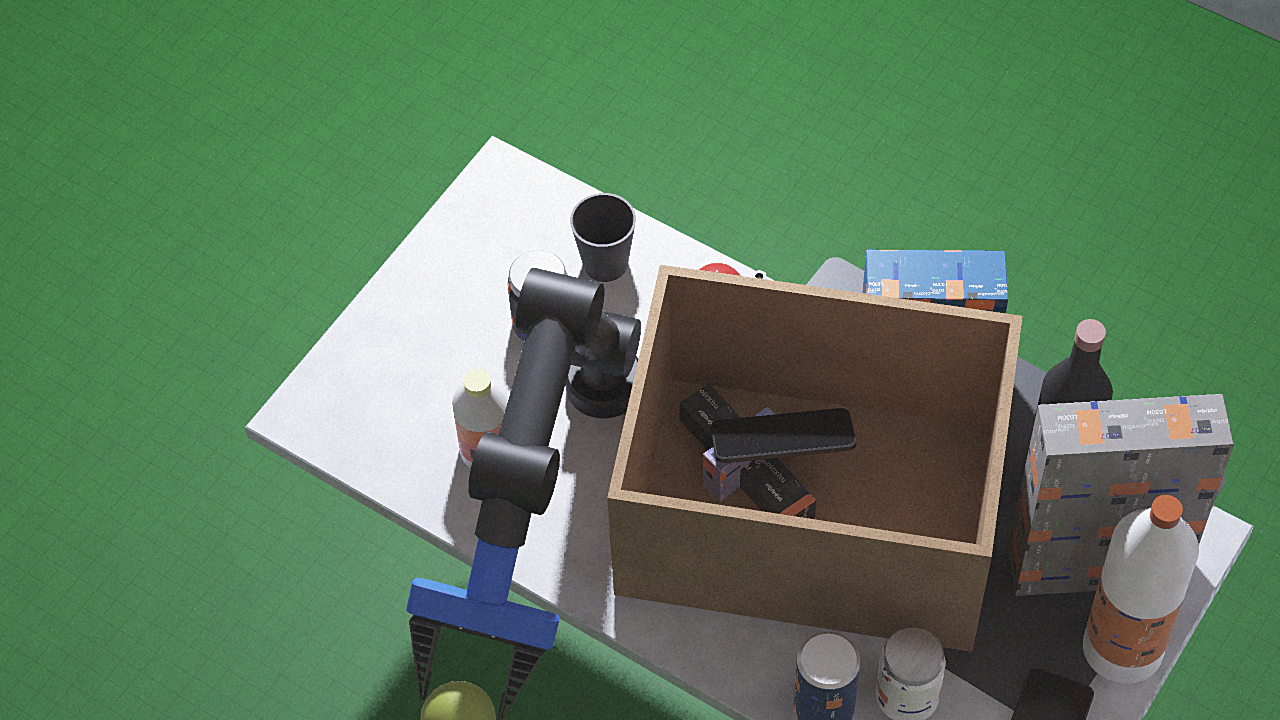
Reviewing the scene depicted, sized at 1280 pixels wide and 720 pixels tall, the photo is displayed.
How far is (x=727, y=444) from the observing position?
108.76 inches

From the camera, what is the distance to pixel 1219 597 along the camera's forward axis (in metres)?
3.534

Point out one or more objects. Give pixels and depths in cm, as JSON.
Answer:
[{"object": "bottle", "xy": [477, 410], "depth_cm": 277.2}, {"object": "box", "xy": [1110, 481], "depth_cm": 255.5}]

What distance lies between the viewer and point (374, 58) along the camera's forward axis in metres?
4.103

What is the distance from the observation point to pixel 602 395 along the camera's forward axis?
2.879m

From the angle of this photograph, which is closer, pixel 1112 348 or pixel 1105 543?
pixel 1105 543

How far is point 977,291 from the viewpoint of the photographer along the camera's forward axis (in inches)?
107.77

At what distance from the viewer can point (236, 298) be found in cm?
385.1

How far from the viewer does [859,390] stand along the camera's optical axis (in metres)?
2.865

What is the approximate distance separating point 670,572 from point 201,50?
1.771 metres

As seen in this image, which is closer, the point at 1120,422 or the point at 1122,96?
the point at 1120,422

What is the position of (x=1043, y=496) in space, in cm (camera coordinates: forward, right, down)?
(257.4, 41.7, 14.1)

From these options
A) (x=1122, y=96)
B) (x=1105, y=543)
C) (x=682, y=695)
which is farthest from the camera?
(x=1122, y=96)

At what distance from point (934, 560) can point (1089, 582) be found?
261 millimetres

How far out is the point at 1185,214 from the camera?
3895 millimetres

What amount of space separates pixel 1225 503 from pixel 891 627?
1.073 meters

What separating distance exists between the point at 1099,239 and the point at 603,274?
1.168 meters

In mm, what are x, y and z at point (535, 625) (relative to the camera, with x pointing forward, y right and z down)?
(2536, -106, 270)
